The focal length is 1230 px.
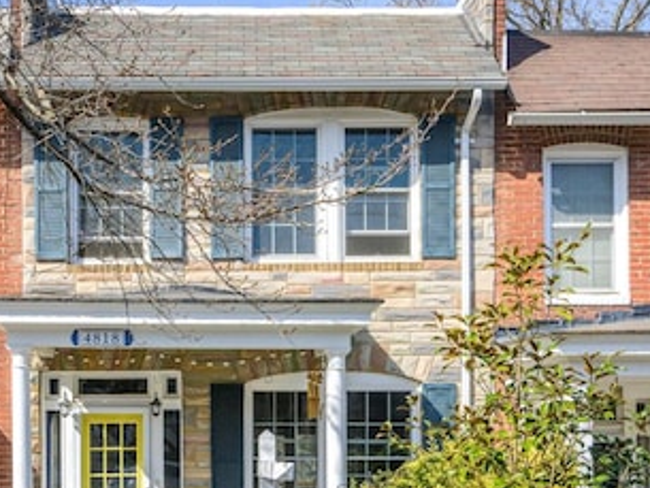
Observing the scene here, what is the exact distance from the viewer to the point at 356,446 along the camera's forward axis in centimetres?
1438

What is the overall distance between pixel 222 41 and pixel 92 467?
5344 millimetres

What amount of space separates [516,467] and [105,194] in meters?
2.97

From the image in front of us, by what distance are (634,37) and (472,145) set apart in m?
3.59

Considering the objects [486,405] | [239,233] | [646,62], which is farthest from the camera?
[646,62]

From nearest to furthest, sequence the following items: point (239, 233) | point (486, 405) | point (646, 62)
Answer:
1. point (486, 405)
2. point (239, 233)
3. point (646, 62)

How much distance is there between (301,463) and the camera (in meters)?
14.5

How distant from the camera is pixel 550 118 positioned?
45.4 ft

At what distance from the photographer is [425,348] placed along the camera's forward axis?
14.2m

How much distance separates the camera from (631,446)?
800 cm

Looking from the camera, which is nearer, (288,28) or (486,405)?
(486,405)

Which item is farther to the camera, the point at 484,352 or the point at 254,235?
the point at 254,235

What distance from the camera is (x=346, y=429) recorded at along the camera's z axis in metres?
13.9

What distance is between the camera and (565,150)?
1422 cm

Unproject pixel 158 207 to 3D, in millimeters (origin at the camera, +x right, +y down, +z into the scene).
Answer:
(-927, -202, 6790)

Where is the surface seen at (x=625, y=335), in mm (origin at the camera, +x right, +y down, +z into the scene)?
(3040, 927, 12625)

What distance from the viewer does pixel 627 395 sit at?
46.6 ft

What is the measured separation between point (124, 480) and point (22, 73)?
8.53 meters

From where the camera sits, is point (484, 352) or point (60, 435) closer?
point (484, 352)

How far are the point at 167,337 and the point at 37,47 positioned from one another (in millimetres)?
3618

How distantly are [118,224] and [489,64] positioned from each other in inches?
309

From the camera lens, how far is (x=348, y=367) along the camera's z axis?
559 inches

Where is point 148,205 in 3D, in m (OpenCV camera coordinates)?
(-0.96, -0.21, 6.62)
